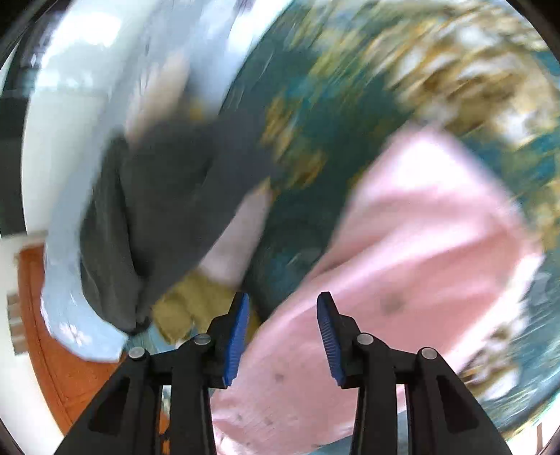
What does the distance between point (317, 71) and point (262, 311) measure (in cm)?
27.3

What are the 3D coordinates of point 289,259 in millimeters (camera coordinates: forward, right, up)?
(225, 9, -32)

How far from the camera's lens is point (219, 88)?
24.8cm

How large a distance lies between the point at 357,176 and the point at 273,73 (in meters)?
0.156

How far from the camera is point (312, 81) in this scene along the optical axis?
7.45 inches

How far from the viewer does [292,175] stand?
21.3 centimetres

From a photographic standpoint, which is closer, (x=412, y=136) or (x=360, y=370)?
(x=360, y=370)

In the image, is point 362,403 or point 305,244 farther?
point 305,244

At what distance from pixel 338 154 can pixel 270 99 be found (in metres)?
0.104

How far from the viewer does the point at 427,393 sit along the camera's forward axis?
45mm

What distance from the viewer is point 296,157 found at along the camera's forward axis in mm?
209

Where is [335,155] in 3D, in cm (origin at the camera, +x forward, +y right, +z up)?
(18.8, 4.9, 6.5)

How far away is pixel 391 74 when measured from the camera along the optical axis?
0.147 metres

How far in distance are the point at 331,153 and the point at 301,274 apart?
0.395 feet

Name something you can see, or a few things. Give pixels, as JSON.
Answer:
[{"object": "grey garment", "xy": [163, 195]}]

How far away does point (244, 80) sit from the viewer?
0.235 m

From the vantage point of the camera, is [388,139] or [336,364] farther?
[388,139]

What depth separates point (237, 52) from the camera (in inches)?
8.84
